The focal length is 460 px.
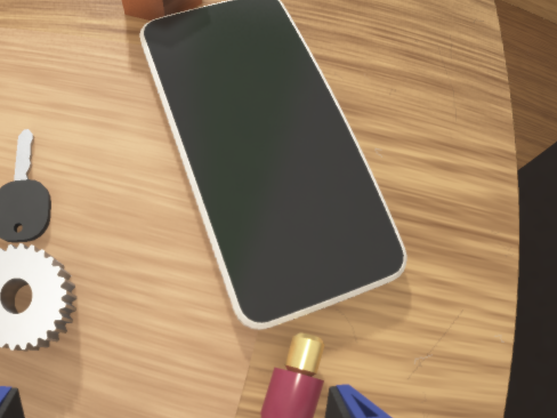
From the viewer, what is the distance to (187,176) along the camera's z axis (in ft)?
0.581

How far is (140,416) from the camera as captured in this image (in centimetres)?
15.0

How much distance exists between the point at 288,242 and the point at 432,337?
70 mm

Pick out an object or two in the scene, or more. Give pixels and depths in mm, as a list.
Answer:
- gear (5, 289): 147 mm
- plug (293, 391): 145 mm
- key (22, 200): 166 mm
- phone (269, 161): 180 mm

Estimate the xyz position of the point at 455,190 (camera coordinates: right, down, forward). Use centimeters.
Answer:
(7.9, -0.9, 19.8)

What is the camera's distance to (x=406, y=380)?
168 mm

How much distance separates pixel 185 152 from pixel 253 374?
0.288 ft

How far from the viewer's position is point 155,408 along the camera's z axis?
152 millimetres

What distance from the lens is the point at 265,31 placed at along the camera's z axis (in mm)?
201

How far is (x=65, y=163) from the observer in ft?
0.580

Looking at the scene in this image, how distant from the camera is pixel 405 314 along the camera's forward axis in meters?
0.177

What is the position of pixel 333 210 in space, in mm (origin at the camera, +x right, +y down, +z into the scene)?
(21, 1, 177)

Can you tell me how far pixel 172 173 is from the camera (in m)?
0.182
